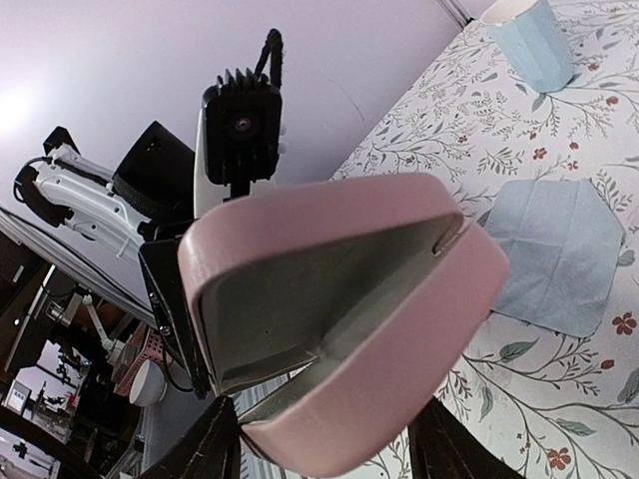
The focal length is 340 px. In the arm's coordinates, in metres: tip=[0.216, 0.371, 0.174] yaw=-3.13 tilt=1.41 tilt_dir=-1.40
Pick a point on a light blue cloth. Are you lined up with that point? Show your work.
Light blue cloth: pixel (560, 235)
Spot straight below the gripper: (509, 458)
Offset right in the image: about 0.106 m
Offset up in the image: about 0.142 m
Image right, in the arm's axes = (cos(yaw), sin(yaw)) = (cos(-3.13), sin(-3.13)) = (-1.000, -0.012)
Image up, in the arm's axes = (-sin(yaw), cos(yaw)) = (0.012, -1.000)
Move = offset right * image right + offset up * image up = 0.106 * (-1.000, -0.012) + 0.142 * (0.012, -1.000) = (-0.104, -0.143) m
Target = tip + move = (0.216, 0.371) + (-0.104, -0.143) = (0.112, 0.228) m
Length of the move = sqrt((-0.104)^2 + (-0.143)^2) = 0.177 m
Lined up (within 0.02 m)? 0.177 >= 0.02, so no
